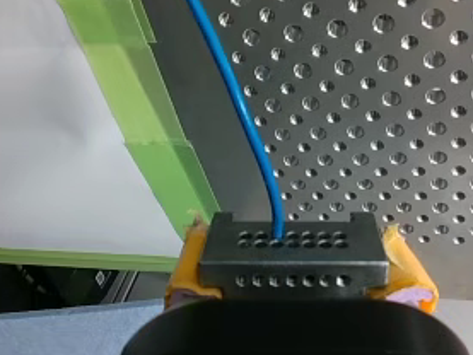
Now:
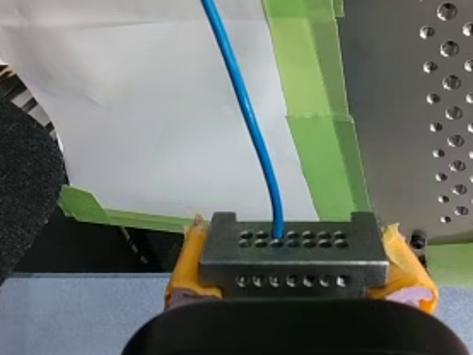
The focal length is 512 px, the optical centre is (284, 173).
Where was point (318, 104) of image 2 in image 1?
[153, 131]
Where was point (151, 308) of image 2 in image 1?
[21, 349]
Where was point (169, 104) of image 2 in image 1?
[5, 136]
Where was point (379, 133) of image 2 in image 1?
[219, 157]
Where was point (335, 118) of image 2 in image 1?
[174, 144]
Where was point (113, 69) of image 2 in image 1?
out of view
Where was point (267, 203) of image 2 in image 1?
[128, 231]
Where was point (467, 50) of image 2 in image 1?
[279, 74]
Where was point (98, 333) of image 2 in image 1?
out of view
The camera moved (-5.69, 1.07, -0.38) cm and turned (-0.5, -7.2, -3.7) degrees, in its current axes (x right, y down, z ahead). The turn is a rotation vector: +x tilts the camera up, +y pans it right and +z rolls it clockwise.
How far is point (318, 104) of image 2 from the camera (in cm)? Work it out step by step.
Match in image 1: (153, 131)
Lens distortion: small
With the camera's turn undone = (153, 131) rotated by (0.5, 7.2, 3.7) degrees = (223, 121)
Parallax in x = 223 − 318 = -95 px
Pixels from centre = 223 − 284 = -61 px
Depth = (focal length × move right − pixels from centre × move ahead) ÷ parallax = (512 × (-5.69) − (-61) × (-0.38)) ÷ (-95) = (-2913.28 − 23.18) ÷ (-95) = -2936.46 ÷ (-95) = 30.9 cm
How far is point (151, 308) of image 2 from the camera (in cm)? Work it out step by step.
Match in image 1: (21, 349)
Lens distortion: small
With the camera's turn undone = (21, 349) rotated by (0.5, 7.2, 3.7) degrees = (89, 320)
Parallax in x = 89 − 151 = -62 px
Pixels from centre = 89 − 284 = -195 px
Depth = (focal length × move right − pixels from centre × move ahead) ÷ parallax = (512 × (-5.69) − (-195) × (-0.38)) ÷ (-62) = (-2913.28 − 74.1) ÷ (-62) = -2987.38 ÷ (-62) = 48.2 cm
